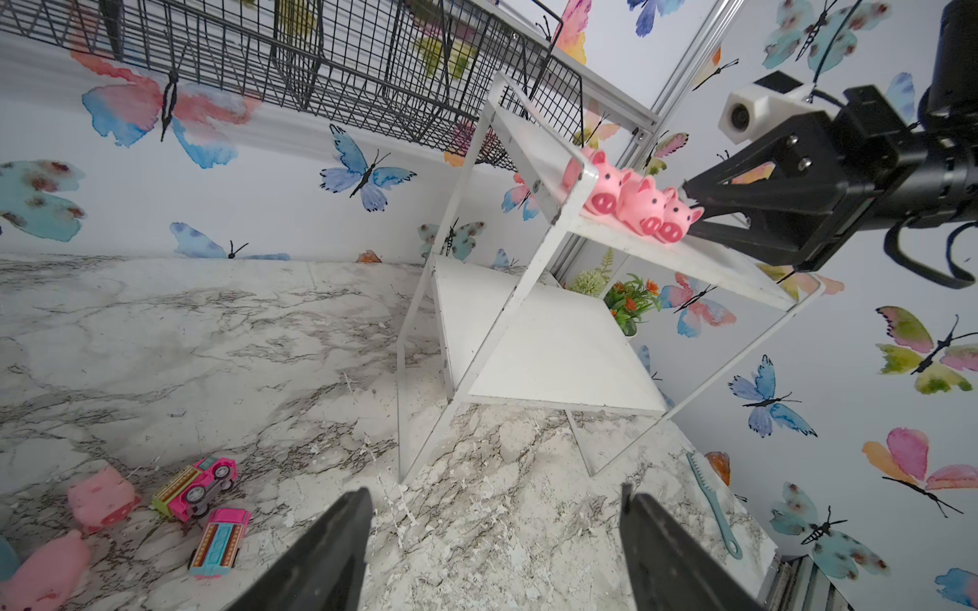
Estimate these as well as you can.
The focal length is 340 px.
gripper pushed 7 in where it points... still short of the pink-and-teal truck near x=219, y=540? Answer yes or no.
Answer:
no
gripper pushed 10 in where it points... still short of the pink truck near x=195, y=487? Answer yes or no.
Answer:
no
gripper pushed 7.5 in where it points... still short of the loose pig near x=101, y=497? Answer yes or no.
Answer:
no
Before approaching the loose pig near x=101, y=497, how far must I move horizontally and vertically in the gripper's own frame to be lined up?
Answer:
11.6 in to the left, 5.6 in down
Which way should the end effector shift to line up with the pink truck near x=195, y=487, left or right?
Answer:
left
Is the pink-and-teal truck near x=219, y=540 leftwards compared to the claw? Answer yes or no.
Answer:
yes
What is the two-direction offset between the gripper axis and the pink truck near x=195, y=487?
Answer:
9.8 in to the left, 6.4 in down
